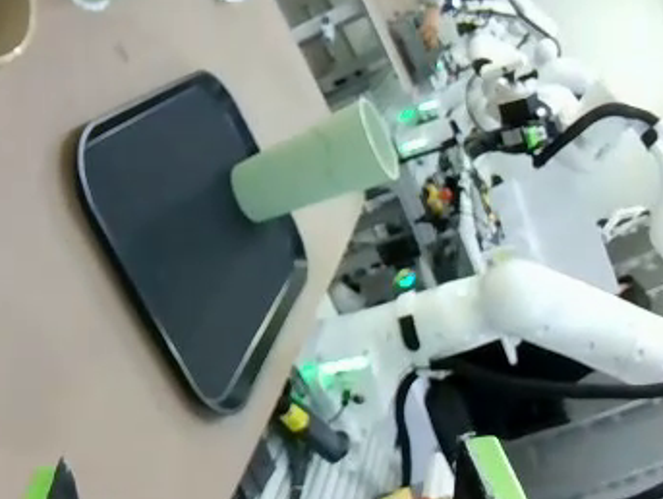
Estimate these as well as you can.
Which one is closer up, the point at 178,484 or the point at 265,70?
=> point at 178,484
Depth reading at the point at 561,173? Answer in centimetres. Digits only.
=> 260.1
Please report the distance between the lens and the point at 169,55. Answer in centimetres. Digits only.
=> 69.4
distance from camera to the point at 115,488? Answer in centimetres. Digits only.
=> 42.2
please estimate depth for the point at 24,151
Answer in centimetres. Digits only.
=> 44.3
Is the camera more than 200 cm away from the point at 656,16? (Y/N)
=> Y
